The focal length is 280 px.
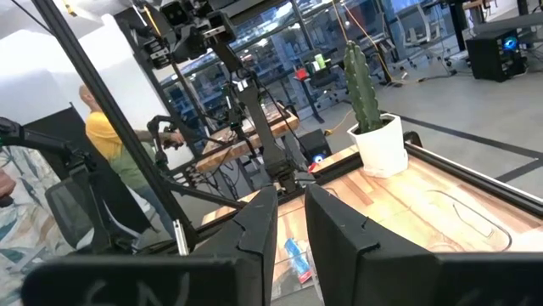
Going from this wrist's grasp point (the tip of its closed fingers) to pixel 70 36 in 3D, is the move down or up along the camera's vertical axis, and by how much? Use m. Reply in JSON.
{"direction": "up", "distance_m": 0.319}

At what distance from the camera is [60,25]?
71.1cm

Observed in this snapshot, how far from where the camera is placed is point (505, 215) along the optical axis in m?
0.49

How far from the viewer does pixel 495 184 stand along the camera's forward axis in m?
0.54

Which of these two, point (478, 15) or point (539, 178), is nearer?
point (539, 178)

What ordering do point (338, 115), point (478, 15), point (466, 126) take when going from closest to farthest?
point (466, 126) < point (478, 15) < point (338, 115)

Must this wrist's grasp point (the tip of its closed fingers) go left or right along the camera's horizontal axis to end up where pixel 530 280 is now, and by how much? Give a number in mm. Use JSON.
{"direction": "right", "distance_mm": 23}

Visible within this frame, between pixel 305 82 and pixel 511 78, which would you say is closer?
pixel 511 78

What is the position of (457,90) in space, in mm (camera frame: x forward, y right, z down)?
(3179, 2180, -691)

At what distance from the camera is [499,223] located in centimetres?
48.2

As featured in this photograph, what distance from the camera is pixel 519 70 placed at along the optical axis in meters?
2.86

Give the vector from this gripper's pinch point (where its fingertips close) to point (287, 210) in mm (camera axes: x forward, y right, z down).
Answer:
(729, 41, 163)

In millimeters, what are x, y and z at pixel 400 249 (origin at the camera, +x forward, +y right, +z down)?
(60, 29, 22)

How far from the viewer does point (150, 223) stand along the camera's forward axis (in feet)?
11.04

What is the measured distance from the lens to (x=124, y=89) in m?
3.71

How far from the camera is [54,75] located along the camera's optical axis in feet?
10.43

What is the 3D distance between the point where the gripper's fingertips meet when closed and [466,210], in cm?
58.2

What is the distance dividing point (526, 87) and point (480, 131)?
854mm

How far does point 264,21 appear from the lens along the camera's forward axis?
4683 mm

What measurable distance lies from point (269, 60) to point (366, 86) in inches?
170.92

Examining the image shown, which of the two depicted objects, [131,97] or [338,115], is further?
[338,115]

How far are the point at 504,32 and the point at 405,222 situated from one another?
3293mm

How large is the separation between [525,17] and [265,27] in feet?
11.04

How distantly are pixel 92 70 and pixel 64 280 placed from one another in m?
0.88

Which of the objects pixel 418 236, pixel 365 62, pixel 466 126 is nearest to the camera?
pixel 418 236

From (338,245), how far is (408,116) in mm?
3465

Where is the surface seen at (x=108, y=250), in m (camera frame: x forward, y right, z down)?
(0.867, -0.513, 0.317)
